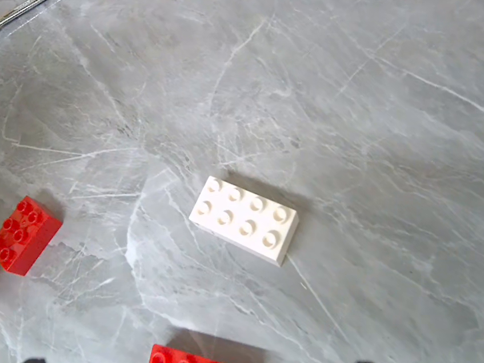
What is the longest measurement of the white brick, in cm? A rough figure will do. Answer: 7 centimeters
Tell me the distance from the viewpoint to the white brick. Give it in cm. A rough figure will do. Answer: 25 centimeters
